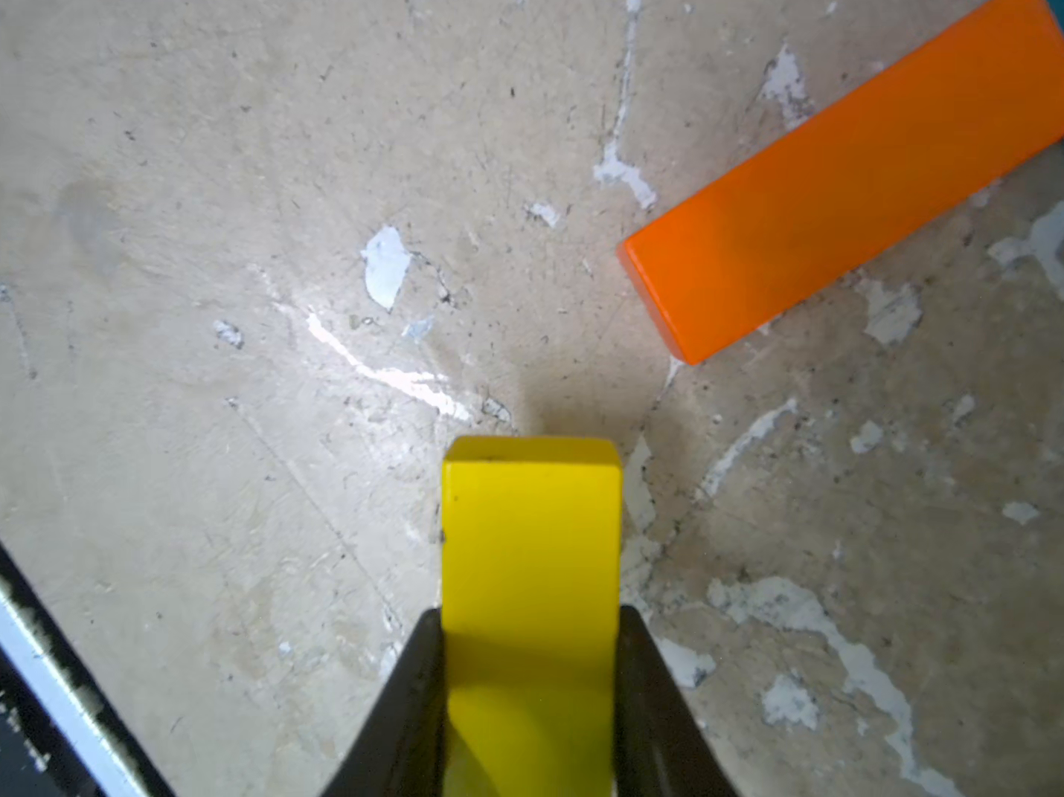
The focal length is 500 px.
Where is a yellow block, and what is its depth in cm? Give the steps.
Position in the image: (527, 491)
Opposite edges: (442, 616), (618, 620)
Span in the image = sqrt((618 - 442)^2 + (620 - 616)^2) = 176 px
True span ≈ 2.9 cm
Distance = focal length * true span / span in the image = 500 * 2.9 / 176 = 8.2 cm
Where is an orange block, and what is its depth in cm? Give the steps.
Position in the image: (984, 97)
Opposite edges: (820, 113), (900, 239)
Span in the image = sqrt((900 - 820)^2 + (239 - 113)^2) = 149 px
True span ≈ 2.8 cm
Distance = focal length * true span / span in the image = 500 * 2.8 / 149 = 9.4 cm
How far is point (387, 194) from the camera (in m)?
0.119
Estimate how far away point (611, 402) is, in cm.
12.0
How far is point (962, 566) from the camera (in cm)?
12.0
